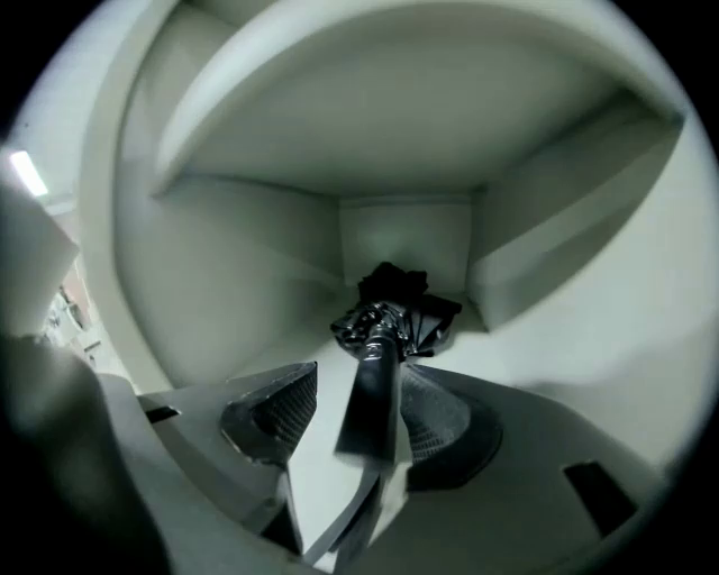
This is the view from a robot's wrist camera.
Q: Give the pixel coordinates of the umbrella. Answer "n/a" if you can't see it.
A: (393, 306)
